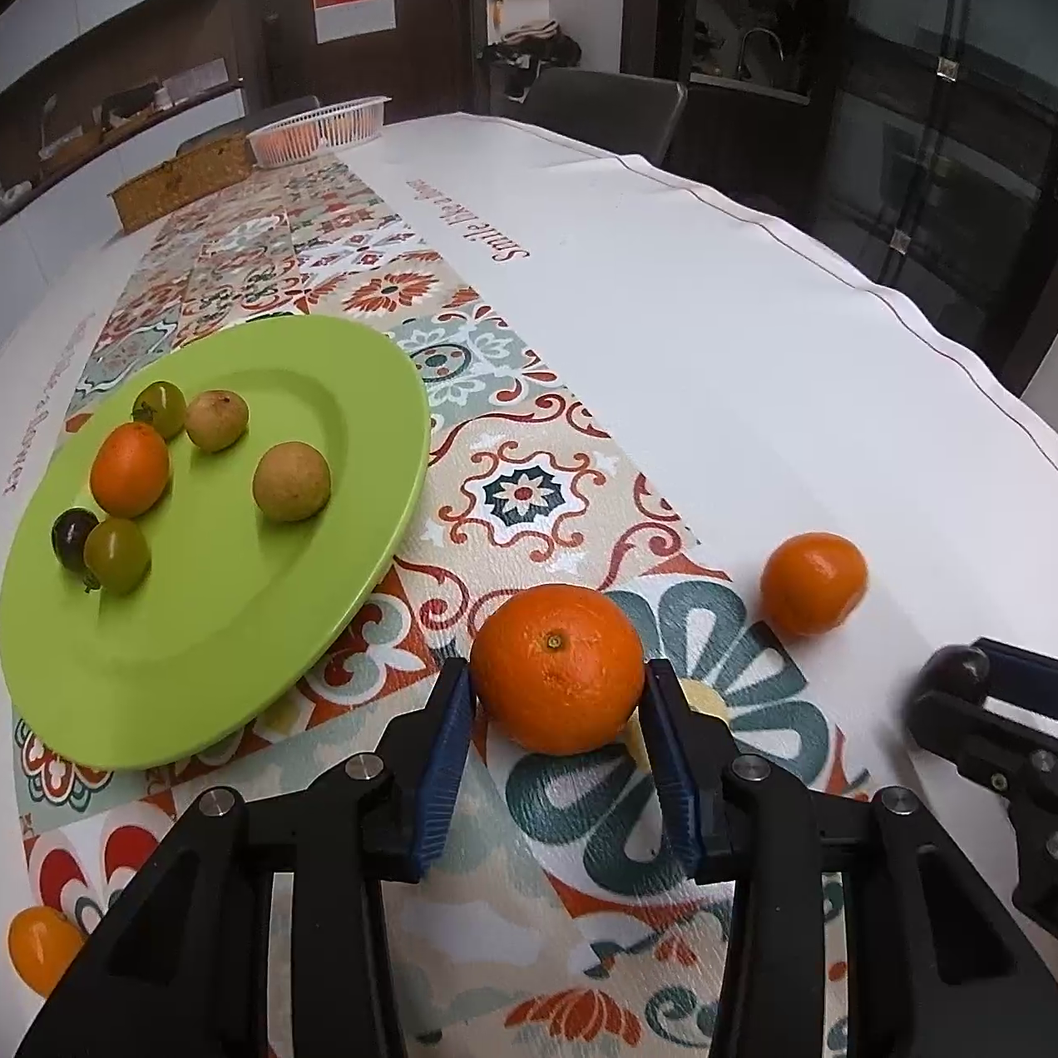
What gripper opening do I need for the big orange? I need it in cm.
3.8
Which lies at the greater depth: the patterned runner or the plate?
patterned runner
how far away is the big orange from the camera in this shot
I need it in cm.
10.1
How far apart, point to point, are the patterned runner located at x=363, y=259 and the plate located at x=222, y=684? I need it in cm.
30.2
